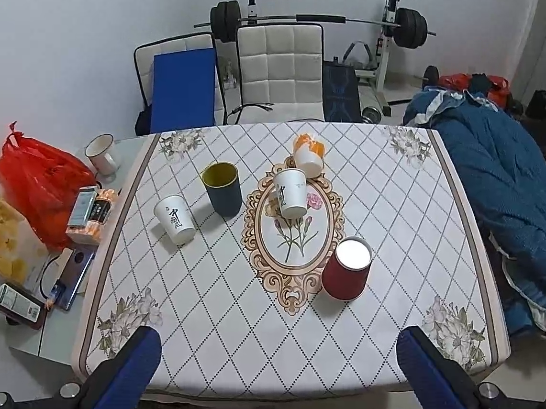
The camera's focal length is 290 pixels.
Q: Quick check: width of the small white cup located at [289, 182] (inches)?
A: 2.4 inches.
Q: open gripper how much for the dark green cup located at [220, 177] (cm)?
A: 6.3 centimeters.
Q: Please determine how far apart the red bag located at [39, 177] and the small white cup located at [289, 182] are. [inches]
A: 23.1 inches.
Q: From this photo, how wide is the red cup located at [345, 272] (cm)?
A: 7.0 centimeters.
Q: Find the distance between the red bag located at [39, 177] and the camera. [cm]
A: 51.0 centimeters.
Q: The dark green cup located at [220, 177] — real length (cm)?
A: 11.3 centimeters.
